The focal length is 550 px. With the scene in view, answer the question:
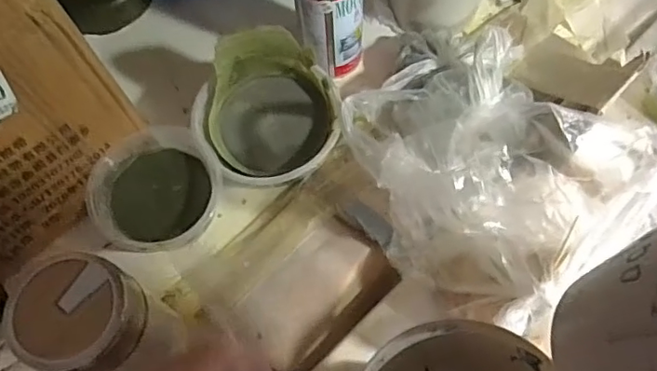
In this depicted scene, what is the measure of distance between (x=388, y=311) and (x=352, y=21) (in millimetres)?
271

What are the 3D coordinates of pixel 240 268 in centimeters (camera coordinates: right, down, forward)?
(-8.0, 7.6, 50.4)

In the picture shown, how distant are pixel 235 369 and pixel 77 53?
0.928 ft

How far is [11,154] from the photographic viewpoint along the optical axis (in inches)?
16.51

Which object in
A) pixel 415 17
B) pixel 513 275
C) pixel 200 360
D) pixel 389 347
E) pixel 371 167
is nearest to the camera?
pixel 389 347

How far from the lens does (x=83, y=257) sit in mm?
320

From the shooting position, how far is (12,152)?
419mm

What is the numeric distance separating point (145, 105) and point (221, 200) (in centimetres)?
14.9

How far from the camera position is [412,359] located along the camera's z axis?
381 millimetres

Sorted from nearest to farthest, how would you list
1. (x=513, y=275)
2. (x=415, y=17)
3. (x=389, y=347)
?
(x=389, y=347) < (x=513, y=275) < (x=415, y=17)

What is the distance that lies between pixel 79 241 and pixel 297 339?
22.8 centimetres

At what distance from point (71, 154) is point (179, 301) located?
0.156m

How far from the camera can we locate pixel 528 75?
0.547 m

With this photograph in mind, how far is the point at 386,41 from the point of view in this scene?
0.620 meters

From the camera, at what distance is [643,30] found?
0.607 meters

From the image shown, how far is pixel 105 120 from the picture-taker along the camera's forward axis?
47.0cm

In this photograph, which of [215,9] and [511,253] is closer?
[511,253]

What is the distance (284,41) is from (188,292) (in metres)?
0.243

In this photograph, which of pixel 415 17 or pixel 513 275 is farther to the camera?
pixel 415 17

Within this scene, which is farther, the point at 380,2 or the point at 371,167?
the point at 380,2

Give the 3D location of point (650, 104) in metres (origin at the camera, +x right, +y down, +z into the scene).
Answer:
(0.320, -0.080, 0.552)

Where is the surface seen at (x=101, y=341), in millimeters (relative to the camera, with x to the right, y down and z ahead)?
(-120, 82, 293)

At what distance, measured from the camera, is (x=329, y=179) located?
52.7cm
